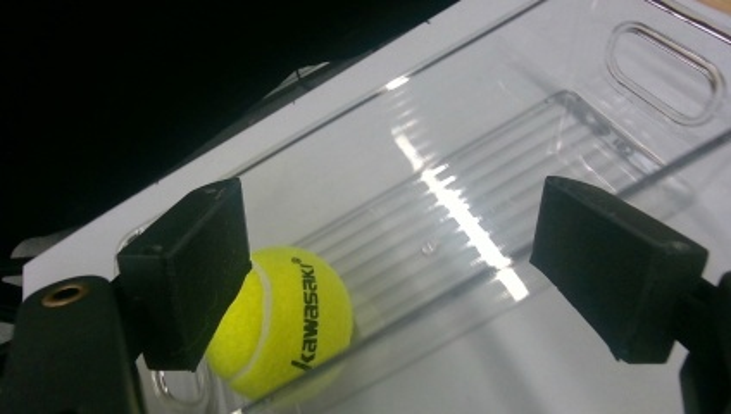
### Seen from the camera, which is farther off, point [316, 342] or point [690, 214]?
point [690, 214]

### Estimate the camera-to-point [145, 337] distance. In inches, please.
2.8

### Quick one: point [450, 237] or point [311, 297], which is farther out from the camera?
point [450, 237]

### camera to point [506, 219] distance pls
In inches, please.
8.0

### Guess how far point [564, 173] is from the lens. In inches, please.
8.2

